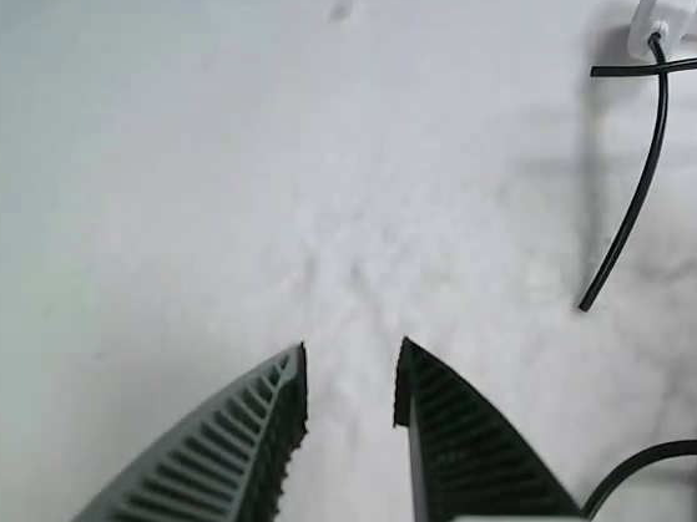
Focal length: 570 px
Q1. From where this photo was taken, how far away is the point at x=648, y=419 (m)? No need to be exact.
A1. 0.17 m

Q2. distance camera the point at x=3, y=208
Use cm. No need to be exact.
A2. 25 cm

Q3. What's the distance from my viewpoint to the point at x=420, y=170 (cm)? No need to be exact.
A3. 22 cm

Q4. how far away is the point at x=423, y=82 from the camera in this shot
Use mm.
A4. 245 mm

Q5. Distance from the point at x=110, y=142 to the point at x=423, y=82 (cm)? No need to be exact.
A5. 14 cm

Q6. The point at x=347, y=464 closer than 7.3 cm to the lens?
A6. No

